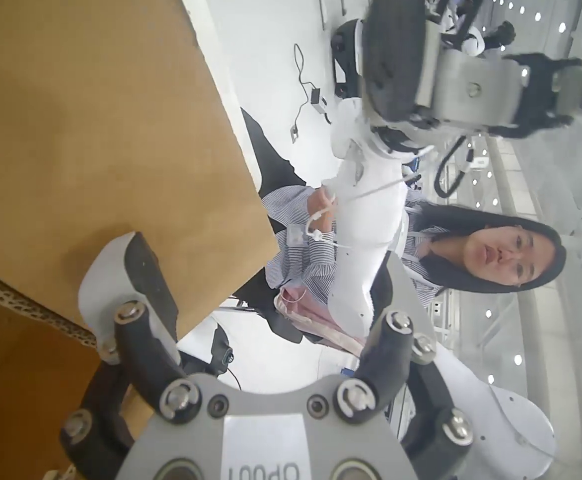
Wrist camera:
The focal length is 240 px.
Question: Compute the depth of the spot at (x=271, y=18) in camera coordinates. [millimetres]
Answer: I'd estimate 1476 mm.

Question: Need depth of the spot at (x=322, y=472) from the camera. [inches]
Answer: Estimated at 2.0 in.

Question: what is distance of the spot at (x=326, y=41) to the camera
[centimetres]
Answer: Approximately 226.6 cm.

